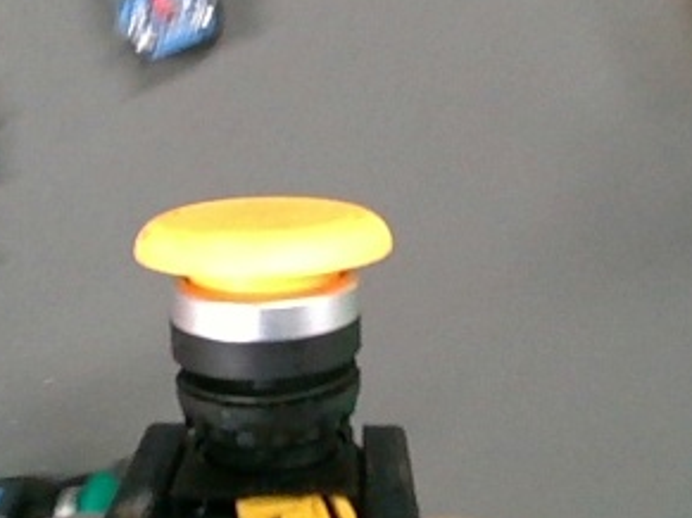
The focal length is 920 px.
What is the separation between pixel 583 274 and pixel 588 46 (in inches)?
3.77

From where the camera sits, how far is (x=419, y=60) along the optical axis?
360 mm

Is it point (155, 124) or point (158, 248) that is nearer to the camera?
point (158, 248)

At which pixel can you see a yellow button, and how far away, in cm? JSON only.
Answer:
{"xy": [262, 283], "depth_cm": 13.5}

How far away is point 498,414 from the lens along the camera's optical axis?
410mm

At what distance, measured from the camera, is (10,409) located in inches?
15.38

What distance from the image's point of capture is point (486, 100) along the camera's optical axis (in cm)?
36.7

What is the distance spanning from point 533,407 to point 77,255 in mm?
205

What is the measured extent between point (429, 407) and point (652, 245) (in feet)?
0.384

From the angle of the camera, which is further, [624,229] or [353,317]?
[624,229]

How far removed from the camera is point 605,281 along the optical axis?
1.296 feet

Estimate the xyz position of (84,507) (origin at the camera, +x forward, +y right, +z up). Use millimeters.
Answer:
(373, -104, -98)

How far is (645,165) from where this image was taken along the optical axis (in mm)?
381

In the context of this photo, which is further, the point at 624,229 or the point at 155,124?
the point at 624,229

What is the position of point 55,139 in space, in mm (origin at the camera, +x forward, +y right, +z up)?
(358, -115, 48)

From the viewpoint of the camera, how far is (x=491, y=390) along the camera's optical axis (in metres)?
0.406

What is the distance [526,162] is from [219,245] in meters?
0.264

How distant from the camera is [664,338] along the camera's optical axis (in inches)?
15.96
